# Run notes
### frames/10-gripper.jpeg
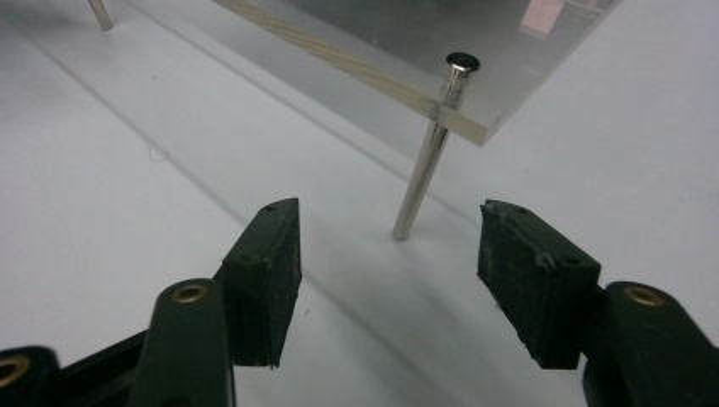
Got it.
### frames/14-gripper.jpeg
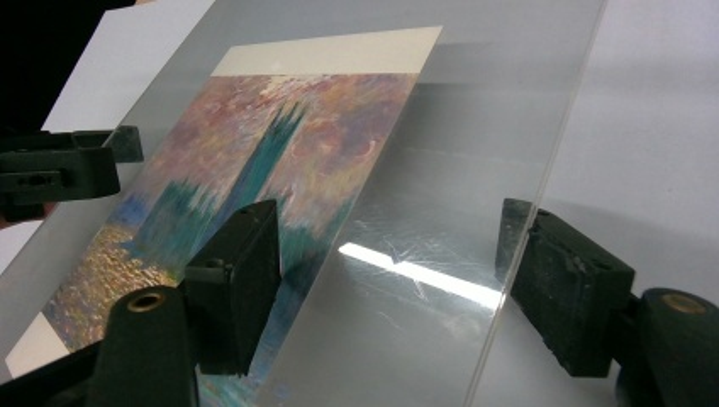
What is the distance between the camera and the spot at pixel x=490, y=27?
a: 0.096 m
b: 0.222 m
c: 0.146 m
c
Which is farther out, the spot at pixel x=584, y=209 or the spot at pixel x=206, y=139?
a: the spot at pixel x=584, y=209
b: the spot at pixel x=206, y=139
b
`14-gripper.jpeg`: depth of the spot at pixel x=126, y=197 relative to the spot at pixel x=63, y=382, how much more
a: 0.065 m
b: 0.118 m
b
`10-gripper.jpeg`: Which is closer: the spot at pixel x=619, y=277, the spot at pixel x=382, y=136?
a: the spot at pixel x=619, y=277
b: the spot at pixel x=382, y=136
a
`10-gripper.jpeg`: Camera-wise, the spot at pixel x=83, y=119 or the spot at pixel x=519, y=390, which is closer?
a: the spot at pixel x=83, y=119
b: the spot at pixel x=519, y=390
b
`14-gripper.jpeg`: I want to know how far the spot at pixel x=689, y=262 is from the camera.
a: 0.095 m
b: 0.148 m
a
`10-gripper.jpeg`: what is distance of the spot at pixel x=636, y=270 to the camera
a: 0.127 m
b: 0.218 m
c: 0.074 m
a
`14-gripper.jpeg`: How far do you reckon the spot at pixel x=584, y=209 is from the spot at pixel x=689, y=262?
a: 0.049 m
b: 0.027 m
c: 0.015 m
b
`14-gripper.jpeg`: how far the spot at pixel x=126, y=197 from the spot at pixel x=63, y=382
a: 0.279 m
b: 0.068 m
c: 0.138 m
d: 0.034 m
c
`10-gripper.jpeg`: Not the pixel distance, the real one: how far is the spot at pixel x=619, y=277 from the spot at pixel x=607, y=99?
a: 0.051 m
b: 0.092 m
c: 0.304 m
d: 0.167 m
b
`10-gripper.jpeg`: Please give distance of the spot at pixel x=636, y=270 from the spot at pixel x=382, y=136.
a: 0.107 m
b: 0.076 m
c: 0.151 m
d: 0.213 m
a
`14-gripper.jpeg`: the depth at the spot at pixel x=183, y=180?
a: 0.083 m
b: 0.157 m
b
